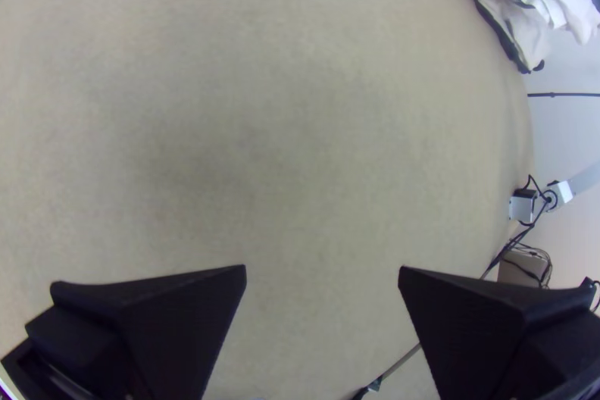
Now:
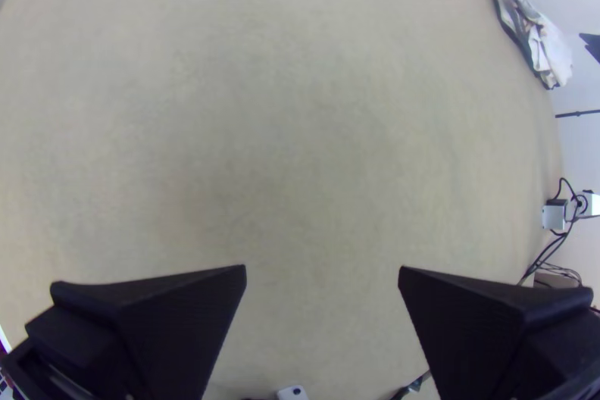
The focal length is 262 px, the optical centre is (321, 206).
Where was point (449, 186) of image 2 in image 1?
[406, 197]
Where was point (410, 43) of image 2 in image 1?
[367, 37]
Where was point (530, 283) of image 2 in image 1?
[496, 271]
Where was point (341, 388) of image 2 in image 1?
[302, 395]
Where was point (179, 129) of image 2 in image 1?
[106, 182]
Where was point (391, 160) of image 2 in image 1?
[338, 181]
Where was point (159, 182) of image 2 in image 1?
[97, 240]
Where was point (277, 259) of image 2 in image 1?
hidden
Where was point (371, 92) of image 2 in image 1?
[315, 105]
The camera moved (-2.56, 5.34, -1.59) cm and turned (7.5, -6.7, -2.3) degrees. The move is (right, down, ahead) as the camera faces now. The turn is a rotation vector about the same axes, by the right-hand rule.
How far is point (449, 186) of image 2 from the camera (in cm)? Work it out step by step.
In image 1: (406, 197)
Lens distortion: too large to triangulate
Estimated depth: about 28.2 cm
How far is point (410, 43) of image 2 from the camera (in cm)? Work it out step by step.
In image 1: (367, 37)
Lens distortion: too large to triangulate
Estimated depth: about 25.7 cm
